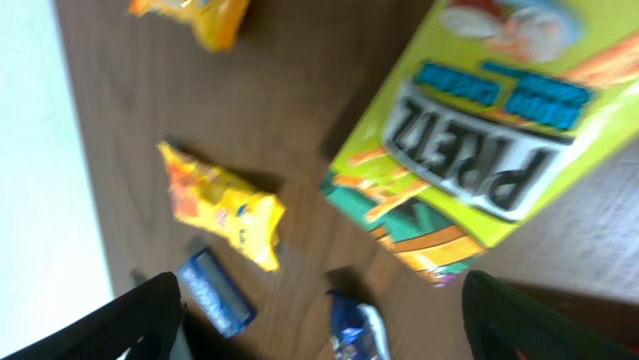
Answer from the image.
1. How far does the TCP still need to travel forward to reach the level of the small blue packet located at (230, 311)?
Roughly 134 mm
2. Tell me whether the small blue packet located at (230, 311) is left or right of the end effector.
Left
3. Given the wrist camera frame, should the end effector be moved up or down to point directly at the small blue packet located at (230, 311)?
Down
